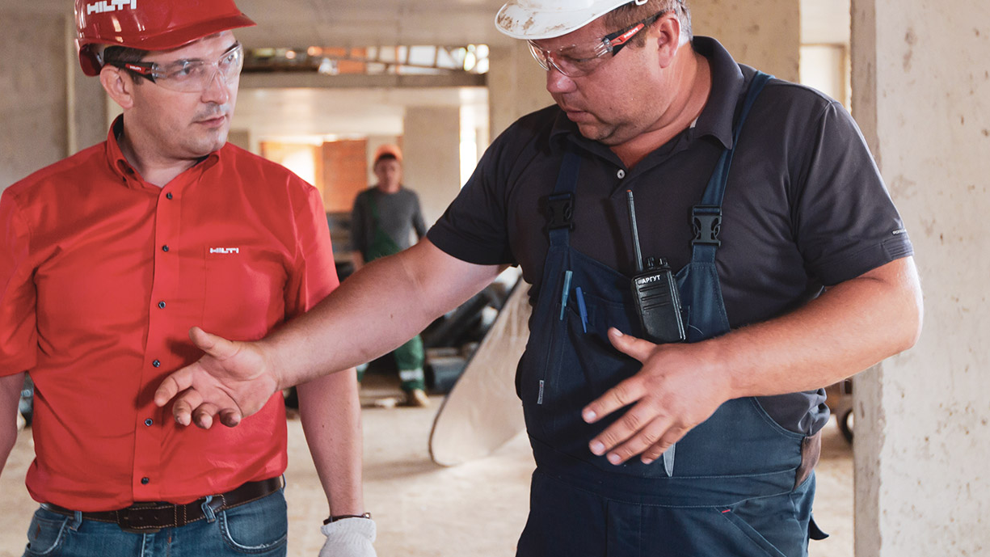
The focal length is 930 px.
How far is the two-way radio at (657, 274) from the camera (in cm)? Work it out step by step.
Opposite edges: (629, 189), (657, 343)
Physical size ≈ 26.4 cm
Size in pixels = sqrt((657 - 629)^2 + (343 - 189)^2) = 157 px
Depth = focal length * physical size / size in pixels = 930 * 26.4 / 157 = 156.4 cm
